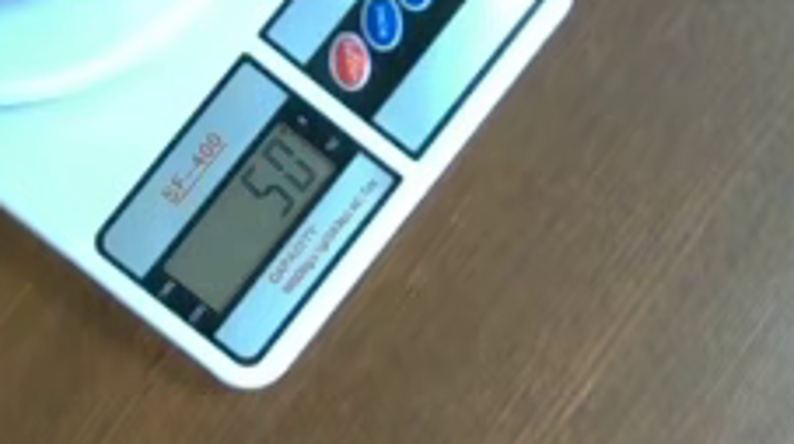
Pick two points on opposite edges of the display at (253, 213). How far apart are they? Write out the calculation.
Actual span ≈ 5.3 cm
Edge pixels: (189, 292), (310, 143)
Span in pixels = √((310 - 189)² + (292 - 143)²) = 192 px
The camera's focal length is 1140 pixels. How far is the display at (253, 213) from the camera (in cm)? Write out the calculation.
Distance from the camera = focal length · actual span / span in pixels = 1140 · 5.3 / 192 = 31.5 cm
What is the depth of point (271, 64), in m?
0.313
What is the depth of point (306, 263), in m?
0.311
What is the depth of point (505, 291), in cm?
32.4
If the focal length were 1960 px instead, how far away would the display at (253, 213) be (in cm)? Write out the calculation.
Distance from the camera = focal length · actual span / span in pixels = 1960 · 5.3 / 192 = 54.1 cm
